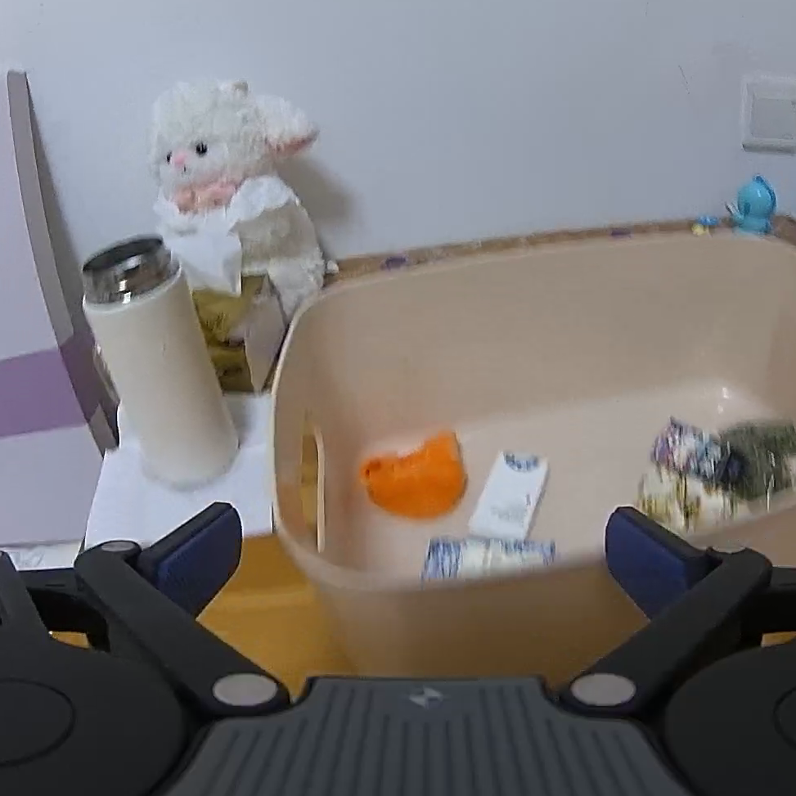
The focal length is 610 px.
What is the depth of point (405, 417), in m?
0.375
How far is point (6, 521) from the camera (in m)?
0.632
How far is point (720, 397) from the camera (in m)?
0.387
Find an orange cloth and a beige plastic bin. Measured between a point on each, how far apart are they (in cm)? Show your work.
Orange cloth: at (422, 483), depth: about 33.5 cm
Beige plastic bin: at (568, 354), depth: about 37.4 cm
Difference in the image plane: about 11.6 cm
Depth difference = 37.4 - 33.5 = 3.9 cm
Total distance = sqrt(difference in the image plane^2 + depth difference^2) = sqrt(11.6^2 + 3.9^2) = 12.2 cm
